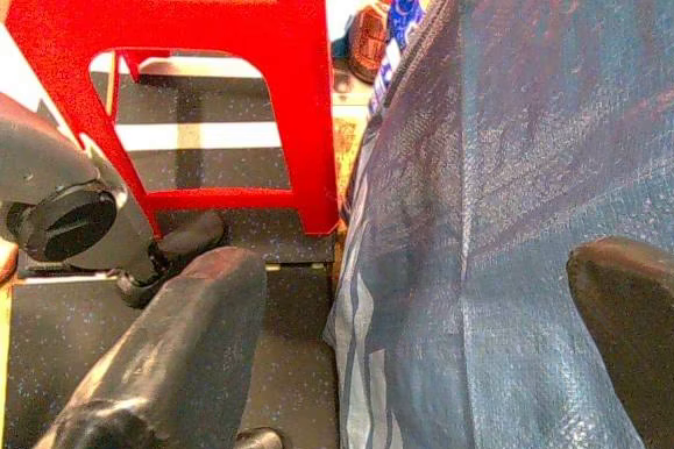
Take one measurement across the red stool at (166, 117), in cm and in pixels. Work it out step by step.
Real size ≈ 27.2 cm
Opposite edges: (63, 117), (331, 117)
Apparent size = 331 - 63 = 268 px
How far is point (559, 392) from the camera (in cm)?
21.4
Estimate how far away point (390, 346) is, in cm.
38.6
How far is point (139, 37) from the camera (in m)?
0.40
